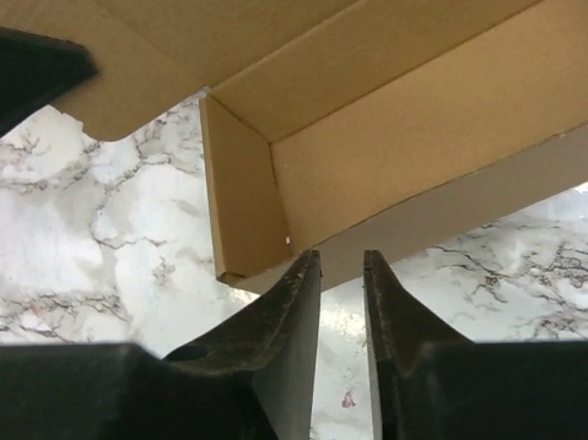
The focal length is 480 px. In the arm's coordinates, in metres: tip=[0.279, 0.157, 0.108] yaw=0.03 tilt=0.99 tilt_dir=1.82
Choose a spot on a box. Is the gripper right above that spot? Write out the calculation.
Box: pixel (421, 68)
Going straight down, the gripper lands at: (408, 252)
Error right in the picture: about 0.011 m
Error up in the picture: about 0.090 m
Picture right, in the arm's axes = (cos(yaw), sin(yaw)) = (cos(0.03), sin(0.03)) = (1.000, 0.030)
Picture up, in the arm's axes = (-sin(yaw), cos(yaw)) = (-0.030, 1.000)
Move = error right * picture right + error up * picture up = 0.011 * (1.000, 0.030) + 0.090 * (-0.030, 1.000) = (0.008, 0.090) m
Target = tip + move = (0.279, 0.157) + (0.008, 0.090) = (0.287, 0.247) m
Distance to move = sqrt(0.008^2 + 0.090^2) = 0.090 m
Lined up (within 0.02 m)? 0.090 >= 0.02, so no
